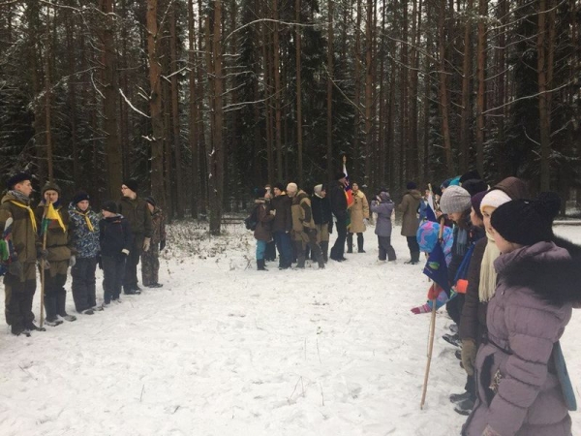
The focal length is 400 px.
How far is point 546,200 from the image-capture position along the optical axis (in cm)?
234

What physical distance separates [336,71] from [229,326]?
928 inches

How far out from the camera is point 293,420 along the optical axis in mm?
3861

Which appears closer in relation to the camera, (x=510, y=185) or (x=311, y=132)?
(x=510, y=185)

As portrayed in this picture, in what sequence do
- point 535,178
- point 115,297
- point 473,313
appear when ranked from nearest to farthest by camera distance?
1. point 473,313
2. point 115,297
3. point 535,178

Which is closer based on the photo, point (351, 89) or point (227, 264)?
point (227, 264)

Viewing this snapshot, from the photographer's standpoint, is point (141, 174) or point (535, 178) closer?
point (535, 178)

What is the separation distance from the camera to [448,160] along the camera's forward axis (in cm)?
1777

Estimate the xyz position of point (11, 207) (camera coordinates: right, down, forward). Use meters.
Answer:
(-4.09, -0.15, 5.88)

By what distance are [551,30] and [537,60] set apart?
5.76 ft

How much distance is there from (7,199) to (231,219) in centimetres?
1795

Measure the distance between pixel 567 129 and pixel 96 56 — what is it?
22466mm

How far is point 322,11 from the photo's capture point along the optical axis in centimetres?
3019

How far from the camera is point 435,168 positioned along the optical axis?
31875 millimetres

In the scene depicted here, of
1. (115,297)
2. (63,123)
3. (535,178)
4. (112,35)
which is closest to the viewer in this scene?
(115,297)

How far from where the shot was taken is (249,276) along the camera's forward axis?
32.9 ft

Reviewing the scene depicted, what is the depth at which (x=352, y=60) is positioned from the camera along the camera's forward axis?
31547 mm

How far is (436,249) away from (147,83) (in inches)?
949

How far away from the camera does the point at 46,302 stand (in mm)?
6641

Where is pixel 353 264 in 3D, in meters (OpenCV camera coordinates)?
(1.81, 1.31, 11.46)

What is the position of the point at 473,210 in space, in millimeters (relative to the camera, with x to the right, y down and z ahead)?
(1746, -69, 3816)

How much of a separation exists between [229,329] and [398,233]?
1297 centimetres

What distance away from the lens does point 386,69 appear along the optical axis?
113 feet
